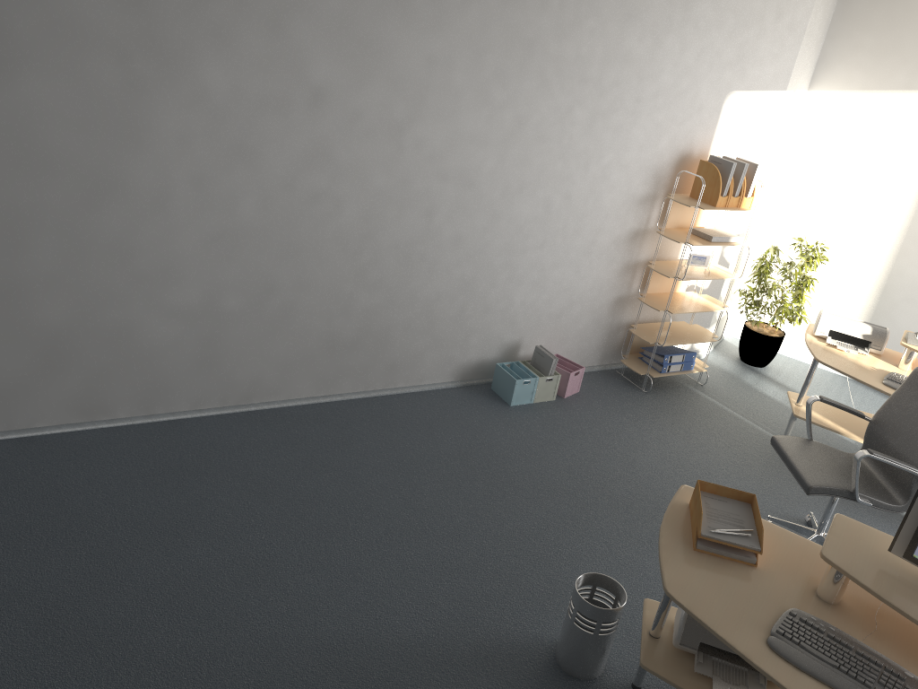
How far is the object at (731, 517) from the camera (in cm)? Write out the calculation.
Opposite edges: (697, 480), (755, 564)
Physical size: about 37.8 cm
Size in pixels = sqrt((755 - 697)^2 + (564 - 480)^2) = 102 px
Focal length: about 800 px
Distance = focal length * physical size / size in pixels = 800 * 37.8 / 102 = 296.5 cm
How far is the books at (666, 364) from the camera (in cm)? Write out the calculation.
Opposite edges: (640, 359), (694, 361)
Physical size: about 41.0 cm
Size in pixels = sqrt((694 - 640)^2 + (361 - 359)^2) = 54 px
Distance = focal length * physical size / size in pixels = 800 * 41.0 / 54 = 607.4 cm
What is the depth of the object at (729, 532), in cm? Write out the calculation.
Opposite edges: (710, 531), (753, 531)
Physical size: about 15.5 cm
Size in pixels = 753 - 710 = 43 px
Distance = focal length * physical size / size in pixels = 800 * 15.5 / 43 = 288.4 cm
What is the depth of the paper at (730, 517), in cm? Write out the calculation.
Opposite edges: (700, 530), (761, 546)
Physical size: about 23.5 cm
Size in pixels = sqrt((761 - 700)^2 + (546 - 530)^2) = 63 px
Distance = focal length * physical size / size in pixels = 800 * 23.5 / 63 = 298.4 cm
